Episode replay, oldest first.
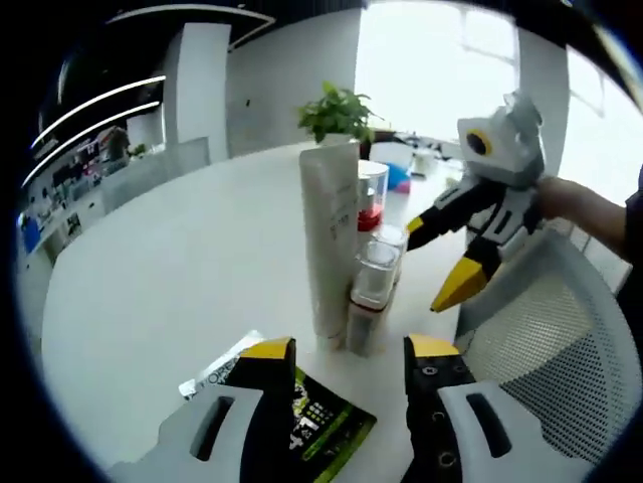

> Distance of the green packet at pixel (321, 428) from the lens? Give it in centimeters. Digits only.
13.1
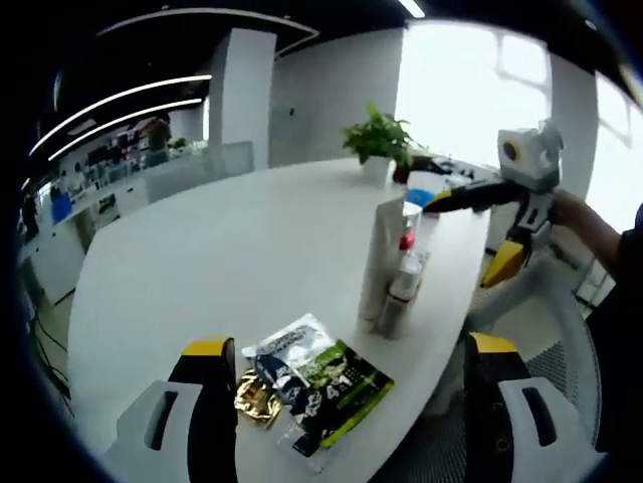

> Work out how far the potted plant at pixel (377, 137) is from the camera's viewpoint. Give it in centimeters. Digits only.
88.8
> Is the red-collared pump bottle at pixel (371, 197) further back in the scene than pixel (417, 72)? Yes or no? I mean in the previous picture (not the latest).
no
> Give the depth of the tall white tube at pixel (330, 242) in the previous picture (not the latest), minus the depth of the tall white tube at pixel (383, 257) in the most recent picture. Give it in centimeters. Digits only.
-8.7
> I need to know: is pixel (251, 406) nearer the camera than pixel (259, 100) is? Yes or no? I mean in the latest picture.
yes
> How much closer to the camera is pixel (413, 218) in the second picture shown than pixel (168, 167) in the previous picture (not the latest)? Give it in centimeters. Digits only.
89.4
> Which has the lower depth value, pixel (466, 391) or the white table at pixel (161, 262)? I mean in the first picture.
pixel (466, 391)
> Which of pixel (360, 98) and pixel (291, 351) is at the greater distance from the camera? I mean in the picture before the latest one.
pixel (360, 98)
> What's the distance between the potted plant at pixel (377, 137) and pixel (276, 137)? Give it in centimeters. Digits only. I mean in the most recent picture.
274.7
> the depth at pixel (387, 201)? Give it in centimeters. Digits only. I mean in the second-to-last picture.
53.2
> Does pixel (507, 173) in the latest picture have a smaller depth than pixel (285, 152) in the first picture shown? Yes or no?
yes
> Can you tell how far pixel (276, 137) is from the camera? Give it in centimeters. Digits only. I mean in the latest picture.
298.4
